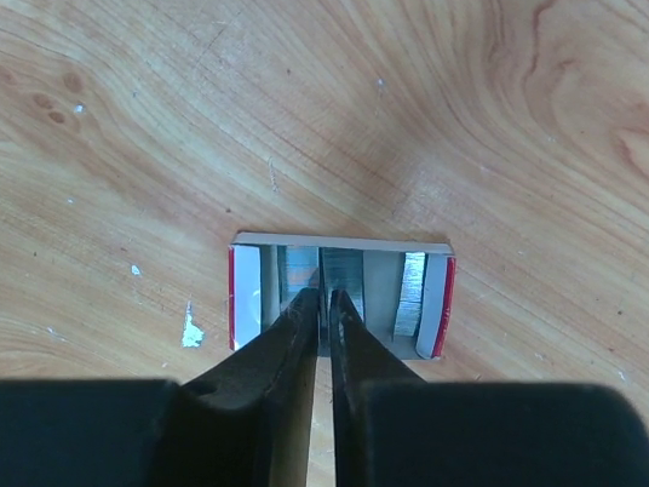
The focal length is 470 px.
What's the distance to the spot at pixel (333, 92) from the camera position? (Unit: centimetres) 13.2 cm.
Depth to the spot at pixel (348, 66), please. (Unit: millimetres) 129 mm.
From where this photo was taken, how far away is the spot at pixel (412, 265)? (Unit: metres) 0.148 m.
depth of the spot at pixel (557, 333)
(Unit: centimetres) 15.9 cm.
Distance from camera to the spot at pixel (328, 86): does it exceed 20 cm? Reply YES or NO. NO.
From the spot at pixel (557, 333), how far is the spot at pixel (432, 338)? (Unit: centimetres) 4.5 cm.
